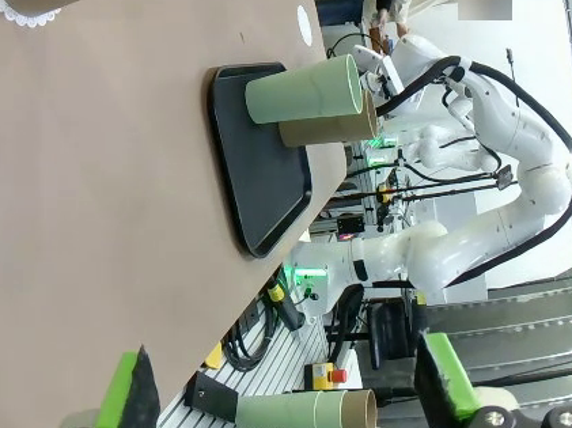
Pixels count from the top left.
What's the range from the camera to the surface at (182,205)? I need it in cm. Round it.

roughly 51 cm

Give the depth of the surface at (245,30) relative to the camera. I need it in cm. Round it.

roughly 72 cm

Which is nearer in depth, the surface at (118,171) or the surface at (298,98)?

the surface at (118,171)

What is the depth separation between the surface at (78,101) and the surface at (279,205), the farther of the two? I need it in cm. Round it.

roughly 39 cm

